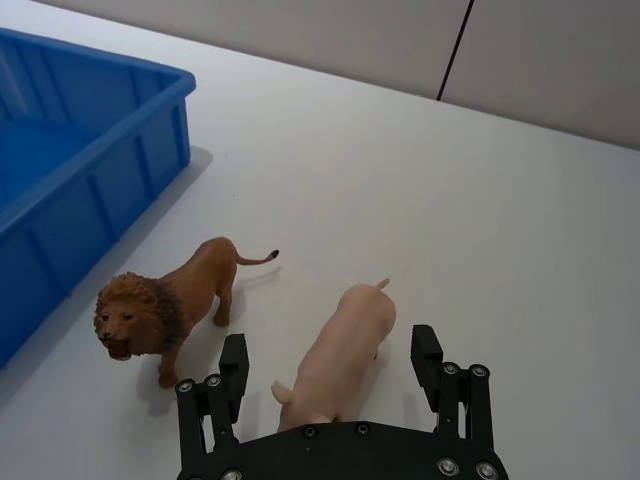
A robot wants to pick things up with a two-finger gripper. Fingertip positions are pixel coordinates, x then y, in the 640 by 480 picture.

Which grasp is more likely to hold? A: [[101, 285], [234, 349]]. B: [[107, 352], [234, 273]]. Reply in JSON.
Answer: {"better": "A", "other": "slips"}

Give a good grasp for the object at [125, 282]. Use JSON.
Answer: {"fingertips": [[124, 269], [234, 358]]}

